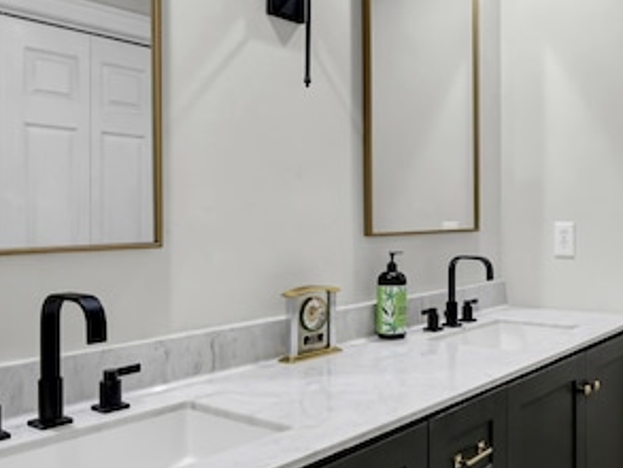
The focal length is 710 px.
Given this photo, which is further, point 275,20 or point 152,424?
point 275,20

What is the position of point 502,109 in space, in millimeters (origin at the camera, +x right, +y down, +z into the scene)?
(740, -485, 2648)

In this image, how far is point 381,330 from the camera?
2.05 metres

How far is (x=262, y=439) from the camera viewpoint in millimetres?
1248

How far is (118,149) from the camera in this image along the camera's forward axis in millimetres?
1549

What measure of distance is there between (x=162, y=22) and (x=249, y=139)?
0.34 m

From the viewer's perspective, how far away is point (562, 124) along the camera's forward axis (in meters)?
2.47

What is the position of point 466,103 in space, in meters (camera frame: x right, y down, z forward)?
(0.56, -0.47, 2.47)

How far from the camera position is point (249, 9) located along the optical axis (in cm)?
180

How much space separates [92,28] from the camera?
59.6 inches

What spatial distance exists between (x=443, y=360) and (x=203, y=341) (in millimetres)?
571

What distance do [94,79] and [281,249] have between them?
62 cm

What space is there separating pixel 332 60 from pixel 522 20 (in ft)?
3.21

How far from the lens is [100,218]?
153cm

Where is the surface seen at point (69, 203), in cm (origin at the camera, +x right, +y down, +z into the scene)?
(-45, -6, 149)

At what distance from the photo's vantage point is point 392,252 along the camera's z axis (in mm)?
2207

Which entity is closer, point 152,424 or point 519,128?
point 152,424

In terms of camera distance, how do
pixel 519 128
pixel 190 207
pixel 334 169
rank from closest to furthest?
pixel 190 207 → pixel 334 169 → pixel 519 128

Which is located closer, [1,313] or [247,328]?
[1,313]

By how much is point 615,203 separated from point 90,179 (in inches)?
66.7

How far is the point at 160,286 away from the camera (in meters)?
1.65

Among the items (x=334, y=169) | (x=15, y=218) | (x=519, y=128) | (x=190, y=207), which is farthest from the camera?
(x=519, y=128)

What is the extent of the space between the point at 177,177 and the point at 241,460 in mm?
764
